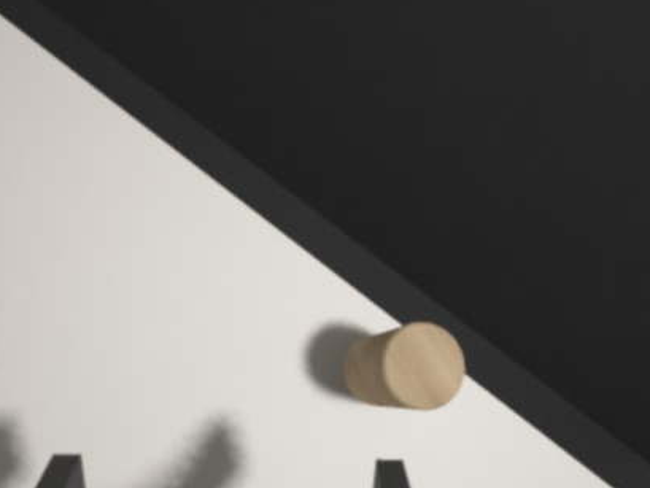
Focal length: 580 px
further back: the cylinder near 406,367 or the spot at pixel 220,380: The spot at pixel 220,380.
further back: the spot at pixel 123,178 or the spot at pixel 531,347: The spot at pixel 531,347.
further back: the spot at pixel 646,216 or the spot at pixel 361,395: The spot at pixel 646,216.
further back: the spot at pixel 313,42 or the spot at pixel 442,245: The spot at pixel 442,245.
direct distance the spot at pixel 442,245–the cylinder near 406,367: 65.6 cm.
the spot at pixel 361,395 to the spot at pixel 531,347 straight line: 78.0 cm.
